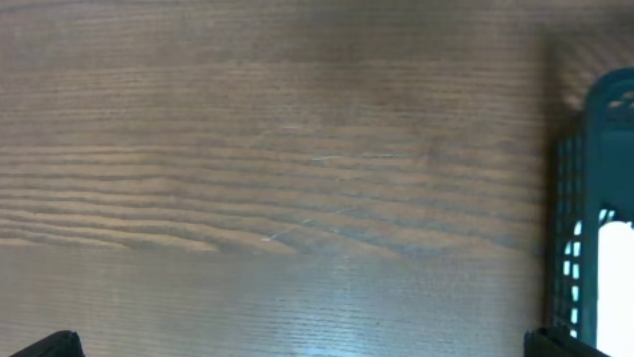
Q: Along the optical axis, what's the offset from point 541,289 to point 144,231? Reply in plain English.
A: It's 45 mm farther away.
Q: How far off is point 41,65 from whoever took this picture? Reply in plain English.
A: I'd estimate 359 mm.
Q: Measure point 41,65 to point 390,85, straight line. Reply in plain English.
A: About 285 mm.
